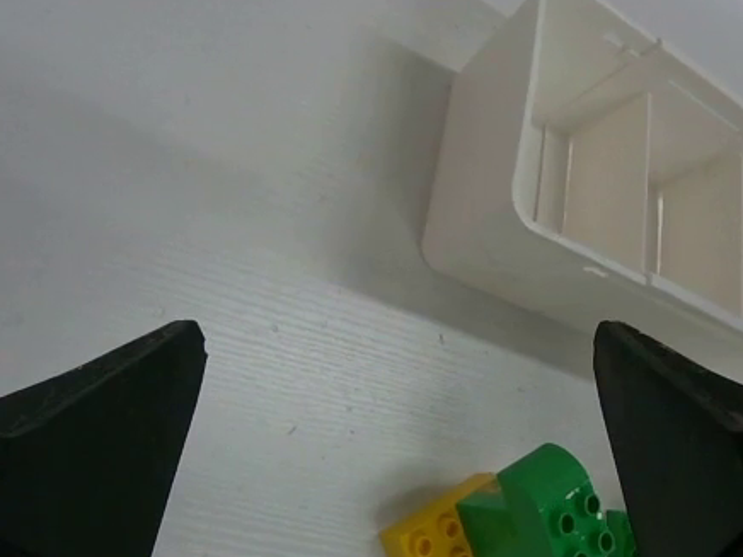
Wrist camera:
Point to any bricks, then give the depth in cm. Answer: x=541, y=518, 25.7cm
